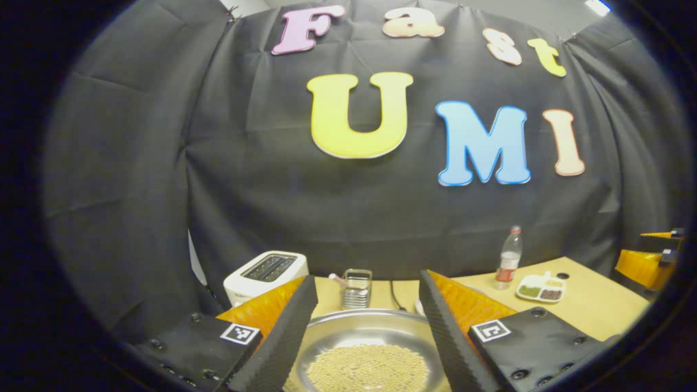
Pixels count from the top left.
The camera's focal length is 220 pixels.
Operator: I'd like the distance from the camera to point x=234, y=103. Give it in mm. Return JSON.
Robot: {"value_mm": 654}
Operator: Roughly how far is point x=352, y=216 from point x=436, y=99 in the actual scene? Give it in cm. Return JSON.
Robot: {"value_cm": 50.3}
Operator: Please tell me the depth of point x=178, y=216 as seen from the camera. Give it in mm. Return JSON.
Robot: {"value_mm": 635}
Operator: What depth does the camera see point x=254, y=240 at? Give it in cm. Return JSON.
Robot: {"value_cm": 70.1}
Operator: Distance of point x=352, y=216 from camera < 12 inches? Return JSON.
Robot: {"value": false}
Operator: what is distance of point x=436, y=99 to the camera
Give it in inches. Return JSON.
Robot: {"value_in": 23.4}
